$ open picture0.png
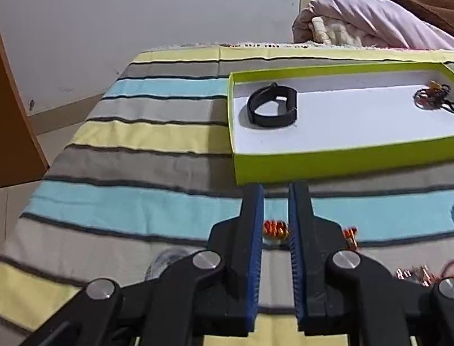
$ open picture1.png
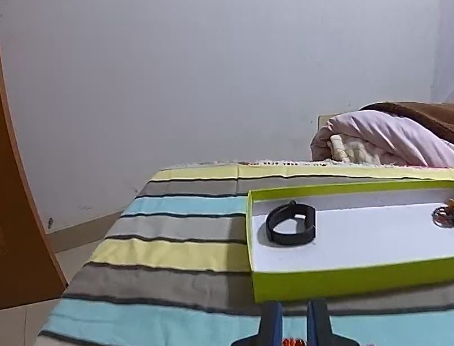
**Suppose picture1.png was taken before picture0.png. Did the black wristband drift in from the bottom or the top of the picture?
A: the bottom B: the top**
A

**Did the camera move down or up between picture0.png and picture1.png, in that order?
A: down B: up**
B

